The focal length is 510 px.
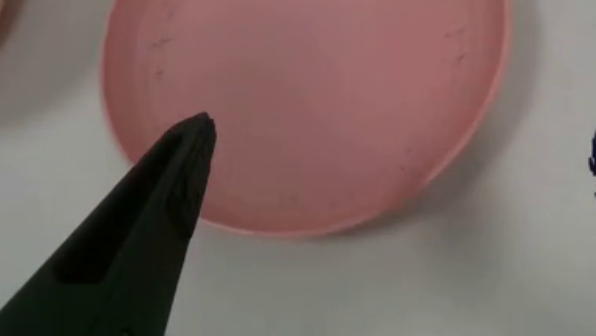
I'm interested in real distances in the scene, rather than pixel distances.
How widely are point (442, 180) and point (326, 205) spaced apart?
44 mm

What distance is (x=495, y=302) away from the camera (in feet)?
0.549

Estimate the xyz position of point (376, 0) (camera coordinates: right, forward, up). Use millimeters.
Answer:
(33, 209, 70)

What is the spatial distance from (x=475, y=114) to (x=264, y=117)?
89 mm

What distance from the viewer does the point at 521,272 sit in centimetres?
16.7

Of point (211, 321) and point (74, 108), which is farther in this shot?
point (74, 108)

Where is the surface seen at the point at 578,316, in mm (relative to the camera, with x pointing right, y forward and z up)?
(92, 158, -49)

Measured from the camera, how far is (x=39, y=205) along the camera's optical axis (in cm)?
23.7

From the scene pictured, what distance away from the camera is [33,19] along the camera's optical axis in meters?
0.269

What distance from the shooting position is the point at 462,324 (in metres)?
0.169

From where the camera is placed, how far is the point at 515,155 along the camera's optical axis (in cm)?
17.8

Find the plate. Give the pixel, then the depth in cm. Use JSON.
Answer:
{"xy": [305, 39], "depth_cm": 21.8}

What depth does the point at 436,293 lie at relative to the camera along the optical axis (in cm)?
17.5

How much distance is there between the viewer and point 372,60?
20.5cm

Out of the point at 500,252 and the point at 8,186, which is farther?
the point at 8,186

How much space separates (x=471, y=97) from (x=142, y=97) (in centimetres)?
14.0

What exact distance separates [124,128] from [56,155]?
40 mm
